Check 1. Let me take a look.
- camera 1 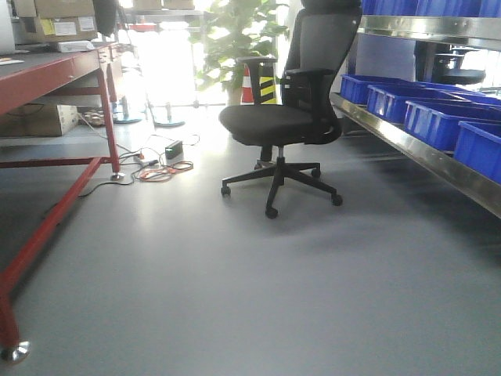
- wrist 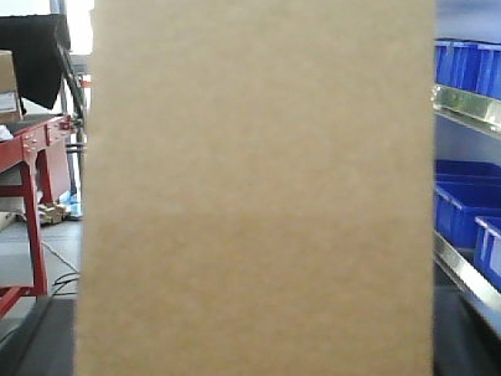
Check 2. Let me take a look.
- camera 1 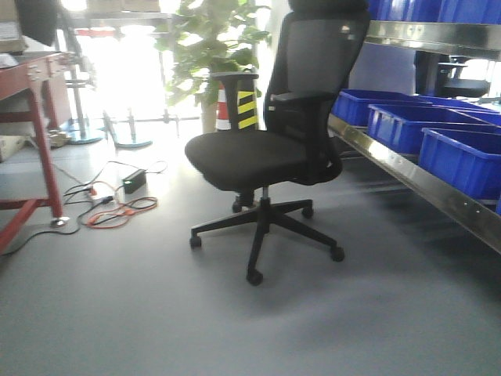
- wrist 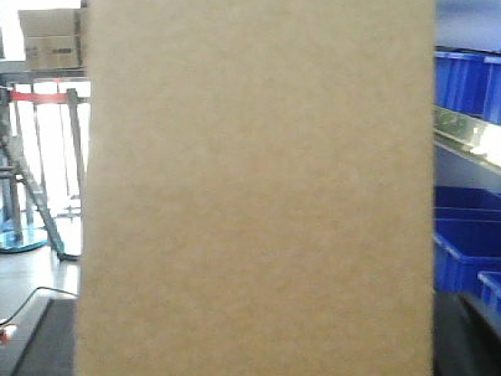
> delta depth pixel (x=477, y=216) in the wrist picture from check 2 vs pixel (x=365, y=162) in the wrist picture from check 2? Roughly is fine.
2.11 m
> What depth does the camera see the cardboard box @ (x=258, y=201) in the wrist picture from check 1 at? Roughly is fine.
0.08 m
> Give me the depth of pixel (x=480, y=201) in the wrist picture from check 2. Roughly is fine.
2.47 m
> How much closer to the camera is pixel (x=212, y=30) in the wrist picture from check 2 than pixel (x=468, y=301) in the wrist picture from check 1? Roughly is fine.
0.02 m
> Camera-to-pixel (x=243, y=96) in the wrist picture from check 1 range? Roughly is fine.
0.08 m
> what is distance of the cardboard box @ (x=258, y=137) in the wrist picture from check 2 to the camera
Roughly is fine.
0.08 m
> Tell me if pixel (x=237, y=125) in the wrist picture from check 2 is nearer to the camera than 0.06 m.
no
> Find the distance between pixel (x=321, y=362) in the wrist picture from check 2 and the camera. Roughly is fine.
0.08 m
